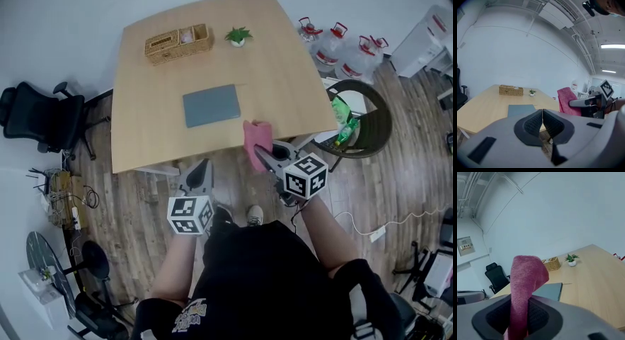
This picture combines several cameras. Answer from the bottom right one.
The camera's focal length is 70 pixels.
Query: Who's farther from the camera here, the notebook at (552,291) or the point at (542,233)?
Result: The point at (542,233) is more distant.
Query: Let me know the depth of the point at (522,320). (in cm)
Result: Roughly 7.2 cm.
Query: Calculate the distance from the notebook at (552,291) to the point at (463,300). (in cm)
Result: Just about 38.2 cm.
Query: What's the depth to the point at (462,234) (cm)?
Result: Roughly 118.0 cm.
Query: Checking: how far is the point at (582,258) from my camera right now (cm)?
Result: Maybe 66.3 cm.
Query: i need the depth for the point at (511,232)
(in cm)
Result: Around 142.7 cm.
